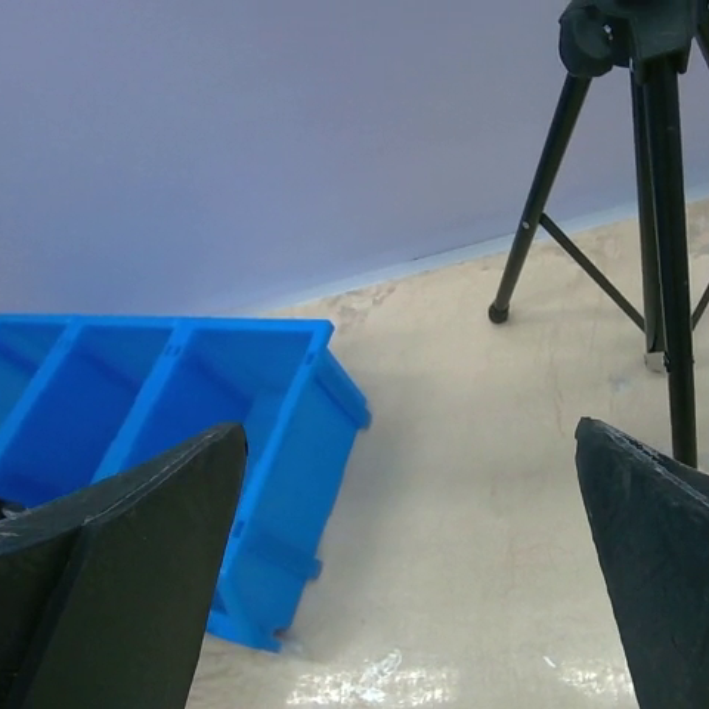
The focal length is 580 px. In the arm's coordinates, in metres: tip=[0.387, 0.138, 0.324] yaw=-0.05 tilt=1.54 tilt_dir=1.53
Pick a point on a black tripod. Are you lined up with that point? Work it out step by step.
Black tripod: at (641, 36)
Where the gripper would land if lowered straight down: (580, 660)
Offset right in the image: about 0.095 m
Offset up in the image: about 0.159 m
Image right, in the arm's axes = (cos(yaw), sin(yaw)) = (cos(-0.05), sin(-0.05)) = (0.999, -0.050)
Image up, in the arm's axes = (-sin(yaw), cos(yaw)) = (0.050, 0.999)
Move = offset right * image right + offset up * image up = 0.095 * (0.999, -0.050) + 0.159 * (0.050, 0.999) = (0.103, 0.154) m
New position = tip + move = (0.387, 0.138) + (0.103, 0.154) = (0.490, 0.292) m
Distance to move = sqrt(0.103^2 + 0.154^2) = 0.185 m
Lined up (within 0.02 m)? 0.185 >= 0.02, so no
